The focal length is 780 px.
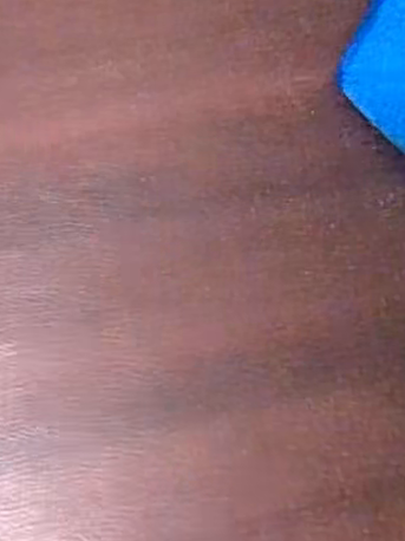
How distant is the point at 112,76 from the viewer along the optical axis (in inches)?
14.65

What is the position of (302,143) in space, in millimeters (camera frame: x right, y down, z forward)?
(47, -61, 371)

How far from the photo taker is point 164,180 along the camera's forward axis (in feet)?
1.182

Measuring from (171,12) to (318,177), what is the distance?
112mm

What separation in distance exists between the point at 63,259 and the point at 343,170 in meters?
0.136

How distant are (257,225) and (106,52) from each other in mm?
114

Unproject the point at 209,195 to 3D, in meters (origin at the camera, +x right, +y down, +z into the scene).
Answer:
(0.003, -0.035, 0.361)

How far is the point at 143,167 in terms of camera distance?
1.183 ft

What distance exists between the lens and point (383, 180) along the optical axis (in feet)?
1.208

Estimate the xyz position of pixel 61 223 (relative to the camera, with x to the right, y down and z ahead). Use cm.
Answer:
(-6.3, -2.1, 34.9)

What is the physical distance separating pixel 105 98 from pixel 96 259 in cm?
8.1

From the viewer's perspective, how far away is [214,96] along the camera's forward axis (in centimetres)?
37.5

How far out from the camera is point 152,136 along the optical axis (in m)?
0.366

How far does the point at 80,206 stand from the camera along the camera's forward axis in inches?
13.87

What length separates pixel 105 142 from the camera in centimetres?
36.3

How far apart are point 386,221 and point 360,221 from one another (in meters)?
0.012

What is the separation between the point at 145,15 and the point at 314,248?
14.3 cm

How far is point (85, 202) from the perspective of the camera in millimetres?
353
